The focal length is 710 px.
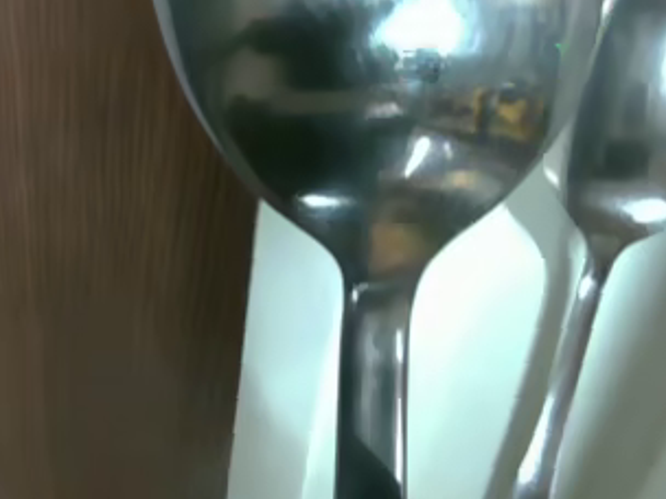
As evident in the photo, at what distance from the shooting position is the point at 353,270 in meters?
0.084

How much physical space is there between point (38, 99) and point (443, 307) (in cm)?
13.0

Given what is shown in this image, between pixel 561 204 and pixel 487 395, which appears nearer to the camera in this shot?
pixel 561 204

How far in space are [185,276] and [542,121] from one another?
0.156 metres

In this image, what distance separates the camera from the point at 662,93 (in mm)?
145

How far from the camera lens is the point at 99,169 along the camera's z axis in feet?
0.699

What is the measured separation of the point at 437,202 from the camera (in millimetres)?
80

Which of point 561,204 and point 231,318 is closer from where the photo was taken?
point 561,204

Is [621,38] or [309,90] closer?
[309,90]

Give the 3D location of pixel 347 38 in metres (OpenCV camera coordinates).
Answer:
(0.002, -0.021, 0.074)

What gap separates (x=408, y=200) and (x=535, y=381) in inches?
5.07

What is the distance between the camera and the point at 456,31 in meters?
0.075

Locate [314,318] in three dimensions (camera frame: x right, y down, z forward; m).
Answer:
(-0.004, 0.015, 0.149)

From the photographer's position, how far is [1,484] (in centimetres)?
29.2

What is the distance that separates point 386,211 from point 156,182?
0.461 ft

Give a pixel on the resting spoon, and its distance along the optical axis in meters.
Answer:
[651, 93], 0.145 meters

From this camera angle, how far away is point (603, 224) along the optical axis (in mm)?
159

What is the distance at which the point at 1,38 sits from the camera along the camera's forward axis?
0.676 ft
